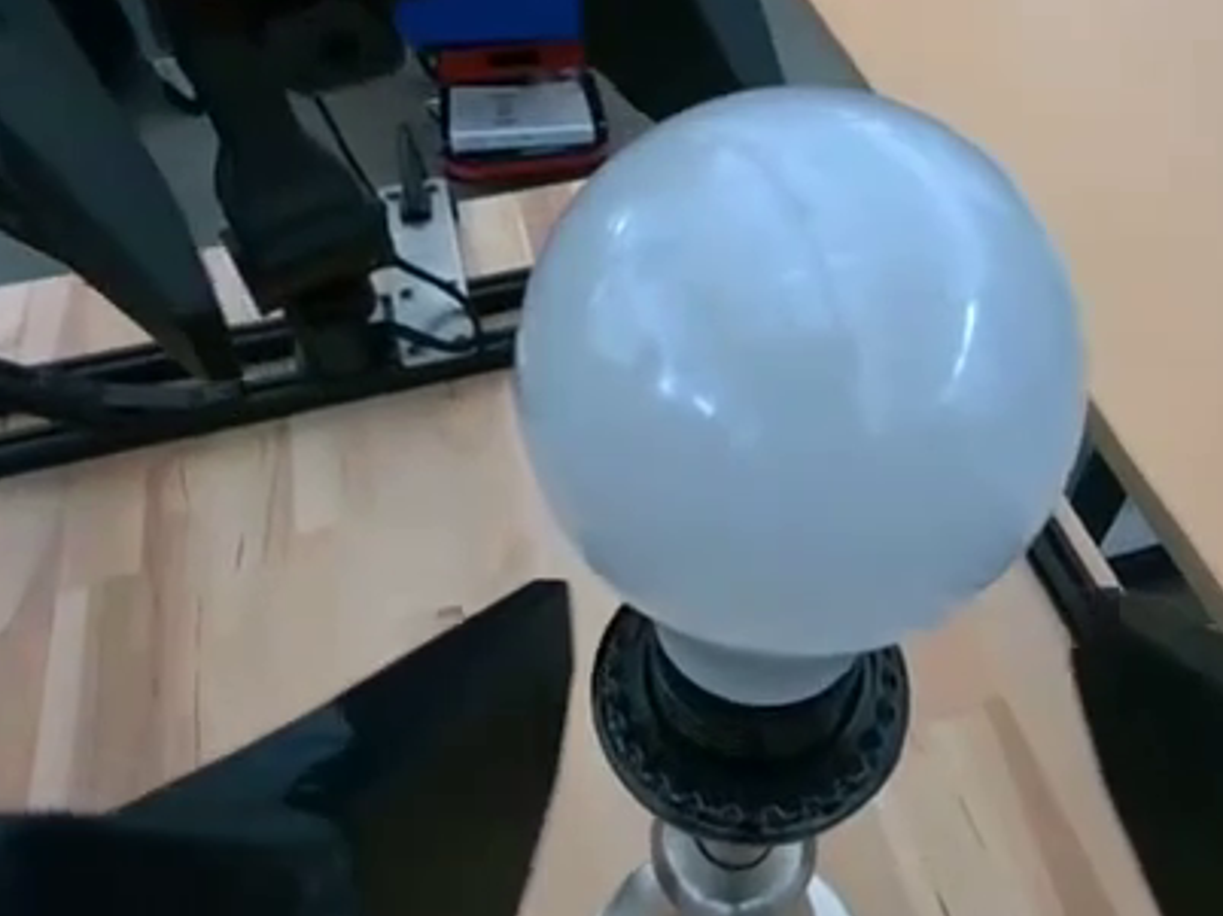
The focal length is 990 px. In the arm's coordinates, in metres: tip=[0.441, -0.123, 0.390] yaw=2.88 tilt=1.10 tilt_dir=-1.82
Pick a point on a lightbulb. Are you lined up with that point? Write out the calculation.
Lightbulb: at (801, 366)
Where the gripper would land if it went straight down: (830, 614)
Error right in the image: about -0.003 m
Error up in the image: about 0.001 m
Image right, in the arm's axes = (cos(yaw), sin(yaw)) = (cos(2.88), sin(2.88)) = (-0.966, 0.259)
Image up, in the arm's axes = (-sin(yaw), cos(yaw)) = (-0.259, -0.966)
Move = error right * image right + error up * image up = -0.003 * (-0.966, 0.259) + 0.001 * (-0.259, -0.966) = (0.003, -0.002) m
Goal = tip + move = (0.441, -0.123) + (0.003, -0.002) = (0.444, -0.125) m
Distance to move = sqrt(0.003^2 + (-0.002)^2) = 0.004 m
Lined up (within 0.02 m)? 0.004 < 0.02, so yes
